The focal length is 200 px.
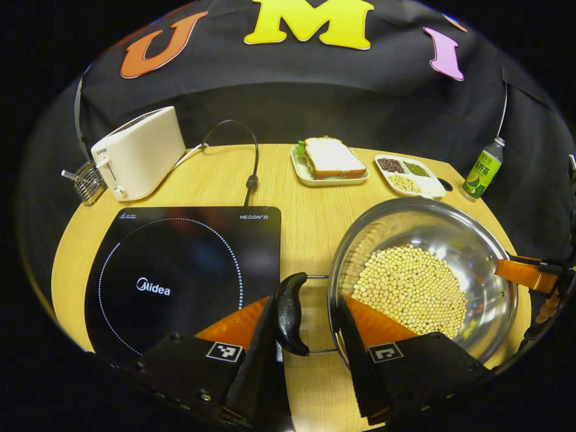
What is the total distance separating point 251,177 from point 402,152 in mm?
520

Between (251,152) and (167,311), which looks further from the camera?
(251,152)

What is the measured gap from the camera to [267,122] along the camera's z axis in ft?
1.581

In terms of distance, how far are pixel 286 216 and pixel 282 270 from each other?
96mm

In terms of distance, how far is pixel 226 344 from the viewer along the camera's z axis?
71mm

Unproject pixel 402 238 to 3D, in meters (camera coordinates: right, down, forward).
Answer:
(0.147, 0.033, 0.215)

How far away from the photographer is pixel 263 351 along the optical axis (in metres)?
0.077

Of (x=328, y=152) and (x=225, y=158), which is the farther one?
(x=225, y=158)

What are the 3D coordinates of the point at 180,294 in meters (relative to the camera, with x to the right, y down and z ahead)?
(-0.104, 0.082, 0.148)

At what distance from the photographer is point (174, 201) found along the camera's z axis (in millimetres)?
304

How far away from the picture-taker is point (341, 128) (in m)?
0.493

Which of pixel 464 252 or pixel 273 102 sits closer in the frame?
pixel 464 252

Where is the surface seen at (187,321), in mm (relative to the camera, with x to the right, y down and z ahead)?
(-93, 104, 129)

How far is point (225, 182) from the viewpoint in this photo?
0.342 metres

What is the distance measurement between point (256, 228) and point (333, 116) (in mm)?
452

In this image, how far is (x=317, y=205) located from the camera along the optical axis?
0.295 meters

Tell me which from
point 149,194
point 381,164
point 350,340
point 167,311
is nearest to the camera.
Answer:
point 350,340

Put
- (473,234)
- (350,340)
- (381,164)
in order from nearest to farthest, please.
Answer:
(350,340) < (473,234) < (381,164)

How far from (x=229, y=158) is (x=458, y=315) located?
53.7 cm

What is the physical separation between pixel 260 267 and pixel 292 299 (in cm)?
6.1

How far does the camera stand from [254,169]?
0.368m

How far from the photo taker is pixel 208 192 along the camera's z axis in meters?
0.321

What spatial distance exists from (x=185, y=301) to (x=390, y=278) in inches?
8.79
